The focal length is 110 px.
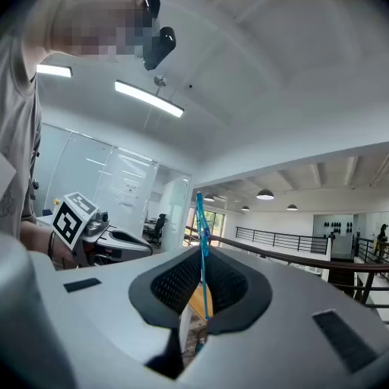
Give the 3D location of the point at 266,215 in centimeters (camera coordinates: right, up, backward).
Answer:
(445.7, -138.3, -632.2)

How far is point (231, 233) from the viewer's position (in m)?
7.341

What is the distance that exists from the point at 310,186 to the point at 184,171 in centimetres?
617.6

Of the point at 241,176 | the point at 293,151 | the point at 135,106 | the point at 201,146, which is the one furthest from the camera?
the point at 201,146

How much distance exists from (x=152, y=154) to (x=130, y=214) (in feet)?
4.810

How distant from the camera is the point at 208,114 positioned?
242.6cm

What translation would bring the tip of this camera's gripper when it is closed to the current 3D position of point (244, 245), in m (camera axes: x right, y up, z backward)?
(0.732, -0.727, -1.440)

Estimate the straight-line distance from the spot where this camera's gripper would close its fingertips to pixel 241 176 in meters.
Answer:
2.082

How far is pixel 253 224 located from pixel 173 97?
7.738m

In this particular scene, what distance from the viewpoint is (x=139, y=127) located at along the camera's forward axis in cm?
249.2

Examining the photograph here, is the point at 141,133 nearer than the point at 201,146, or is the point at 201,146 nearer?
the point at 141,133

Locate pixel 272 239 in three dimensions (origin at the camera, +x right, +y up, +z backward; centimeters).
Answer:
(457.2, -268.9, -570.4)

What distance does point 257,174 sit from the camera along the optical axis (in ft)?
5.652

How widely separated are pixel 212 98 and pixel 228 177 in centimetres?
177.7

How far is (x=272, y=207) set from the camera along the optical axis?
230.13 inches

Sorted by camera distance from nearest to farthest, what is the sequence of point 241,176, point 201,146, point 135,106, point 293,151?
1. point 293,151
2. point 241,176
3. point 135,106
4. point 201,146

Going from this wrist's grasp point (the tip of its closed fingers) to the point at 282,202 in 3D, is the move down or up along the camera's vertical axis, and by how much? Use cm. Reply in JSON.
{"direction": "down", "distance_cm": 42.7}

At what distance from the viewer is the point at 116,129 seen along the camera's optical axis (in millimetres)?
2232

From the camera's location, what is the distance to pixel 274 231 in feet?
18.680

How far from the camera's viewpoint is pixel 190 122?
2.777 meters

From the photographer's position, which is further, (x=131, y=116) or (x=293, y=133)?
(x=131, y=116)

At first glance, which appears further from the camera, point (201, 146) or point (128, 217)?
point (201, 146)

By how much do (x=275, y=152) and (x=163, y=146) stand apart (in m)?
2.502

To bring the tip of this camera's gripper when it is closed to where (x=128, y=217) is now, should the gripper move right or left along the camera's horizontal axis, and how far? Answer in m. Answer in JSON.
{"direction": "left", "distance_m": 1.426}

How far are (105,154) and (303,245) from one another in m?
8.653

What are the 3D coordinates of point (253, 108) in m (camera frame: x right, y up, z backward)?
(1.187, 1.757, -1.828)

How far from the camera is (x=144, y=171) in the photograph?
8.307 feet
